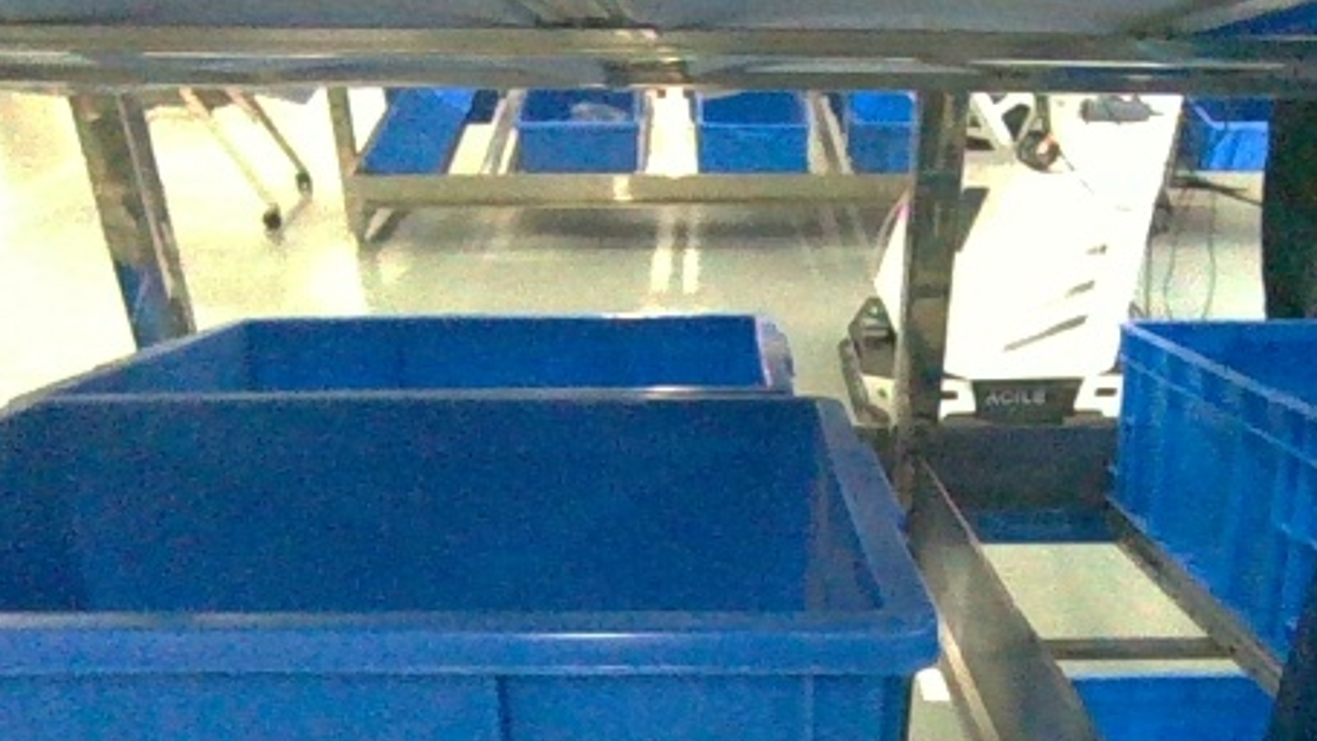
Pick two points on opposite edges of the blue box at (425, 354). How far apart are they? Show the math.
Real size ≈ 49.6 cm
Opposite edges: (131, 357), (788, 351)
Size in the image = √((788 - 131)² + (357 - 351)²) = 657 px
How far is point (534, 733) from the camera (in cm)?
37.5
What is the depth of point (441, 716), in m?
0.37
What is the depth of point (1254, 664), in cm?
77.9
